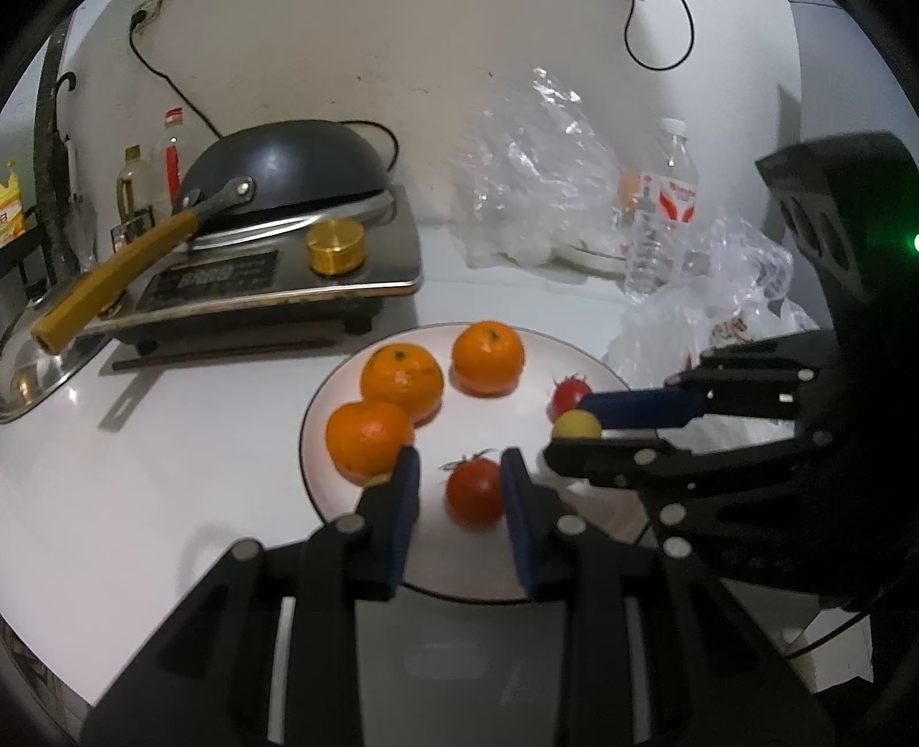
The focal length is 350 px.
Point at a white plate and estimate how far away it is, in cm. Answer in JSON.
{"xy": [458, 563], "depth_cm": 12.5}
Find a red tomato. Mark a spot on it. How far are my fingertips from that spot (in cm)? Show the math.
Where the fingertips would meet: at (455, 462), depth ≈ 13.1 cm
Red tomato: at (572, 390), depth ≈ 18.4 cm
Ahead = object depth − fingertip depth = 18.4 − 13.1 = 5.3 cm
Right of the fingertips ≈ 6.4 cm
Down from the fingertips ≈ -2.4 cm
Straight-line distance = √(ahead² + right² + down²) = √(5.3² + 6.4² + (-2.4)²) = 8.6 cm
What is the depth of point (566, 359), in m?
0.215
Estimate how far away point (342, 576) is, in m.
0.060
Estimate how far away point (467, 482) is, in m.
0.135
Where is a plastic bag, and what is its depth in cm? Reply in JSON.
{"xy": [537, 180], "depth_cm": 32.1}
